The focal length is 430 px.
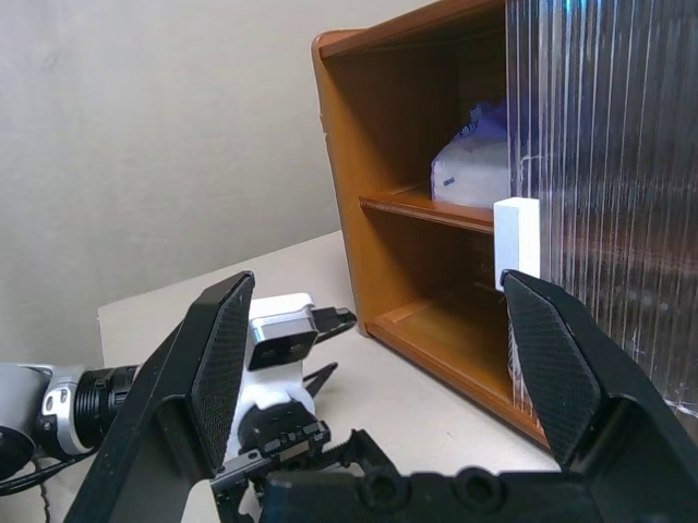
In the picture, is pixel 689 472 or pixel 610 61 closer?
pixel 689 472

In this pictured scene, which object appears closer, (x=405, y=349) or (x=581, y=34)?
(x=581, y=34)

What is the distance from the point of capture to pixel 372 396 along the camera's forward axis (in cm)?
38.7

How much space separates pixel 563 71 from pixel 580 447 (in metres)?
0.20

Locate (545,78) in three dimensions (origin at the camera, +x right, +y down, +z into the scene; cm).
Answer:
(10.6, -9.5, 22.2)

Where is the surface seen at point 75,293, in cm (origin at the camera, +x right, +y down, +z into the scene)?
(-52.5, 6.6, 83.7)

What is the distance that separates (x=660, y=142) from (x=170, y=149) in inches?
33.10

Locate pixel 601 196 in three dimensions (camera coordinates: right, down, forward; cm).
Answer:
(13.3, -3.3, 21.9)

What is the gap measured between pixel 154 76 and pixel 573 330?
91.5 cm

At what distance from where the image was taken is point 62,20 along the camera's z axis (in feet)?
2.42

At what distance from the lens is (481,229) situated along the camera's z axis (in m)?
0.30

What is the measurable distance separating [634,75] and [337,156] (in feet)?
0.81

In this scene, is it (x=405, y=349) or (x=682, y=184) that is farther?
(x=405, y=349)

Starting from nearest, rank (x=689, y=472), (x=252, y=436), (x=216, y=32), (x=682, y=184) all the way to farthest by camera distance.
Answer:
1. (x=689, y=472)
2. (x=682, y=184)
3. (x=252, y=436)
4. (x=216, y=32)

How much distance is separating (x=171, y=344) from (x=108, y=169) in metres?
0.87

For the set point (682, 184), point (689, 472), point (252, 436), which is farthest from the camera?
point (252, 436)

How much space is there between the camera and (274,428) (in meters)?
0.25

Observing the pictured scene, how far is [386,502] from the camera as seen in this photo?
6.2cm

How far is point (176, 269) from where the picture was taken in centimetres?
91.2

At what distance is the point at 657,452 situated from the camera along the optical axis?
6.2 centimetres

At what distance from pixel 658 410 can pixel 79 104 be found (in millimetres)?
936

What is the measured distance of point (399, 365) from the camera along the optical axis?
0.42 meters

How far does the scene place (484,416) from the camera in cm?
34.1
